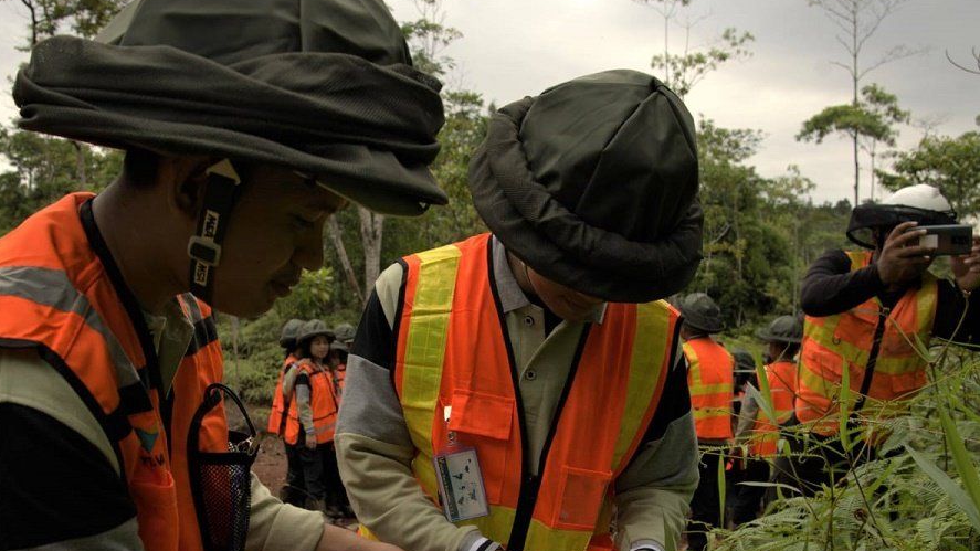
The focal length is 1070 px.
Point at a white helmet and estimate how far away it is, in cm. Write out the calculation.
Location: (898, 212)
Endpoints: (844, 232), (948, 200)
Size in the image = √((948 − 844)² + (232 − 200)²) = 109 px
Real size ≈ 23.8 cm
Distance from the camera = focal length × real size ÷ size in the image = 1070 × 23.8 ÷ 109 = 233.6 cm
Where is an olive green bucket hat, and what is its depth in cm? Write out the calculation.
Location: (596, 187)
Endpoints: (503, 107), (696, 268)
Size in the image = √((696 − 503)² + (268 − 107)²) = 251 px
Real size ≈ 31.8 cm
Distance from the camera = focal length × real size ÷ size in the image = 1070 × 31.8 ÷ 251 = 135.6 cm
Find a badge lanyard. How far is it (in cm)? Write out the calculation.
Location: (460, 478)
Endpoints: (445, 405), (467, 519)
Size in the image = √((467 − 445)² + (519 − 405)²) = 116 px
Real size ≈ 16.3 cm
Distance from the camera = focal length × real size ÷ size in the image = 1070 × 16.3 ÷ 116 = 150.4 cm
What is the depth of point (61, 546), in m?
0.934
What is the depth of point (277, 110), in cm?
96.2
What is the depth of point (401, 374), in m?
1.517
